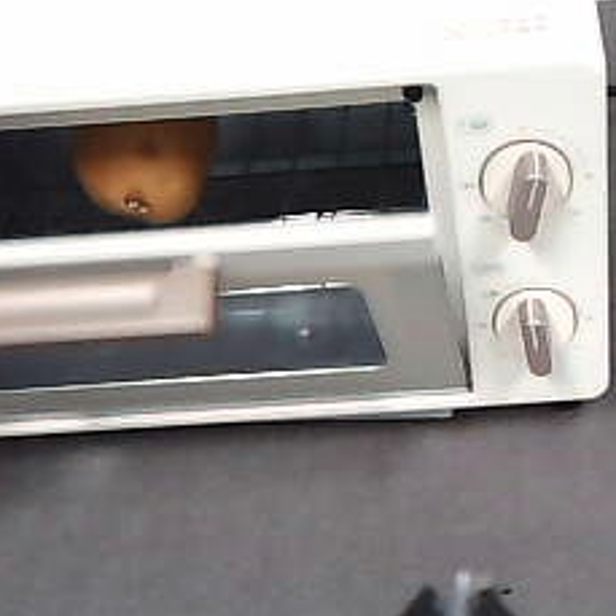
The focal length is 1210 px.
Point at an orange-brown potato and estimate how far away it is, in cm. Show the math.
Pixel: (141, 170)
Edges: (76, 170), (208, 170)
Size in the image = 208 - 76 = 132 px
Actual size ≈ 5.5 cm
Depth = focal length · actual size / size in the image = 1210 · 5.5 / 132 = 50.4 cm
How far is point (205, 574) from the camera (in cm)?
54.4
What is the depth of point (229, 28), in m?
0.48
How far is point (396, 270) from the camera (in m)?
0.51
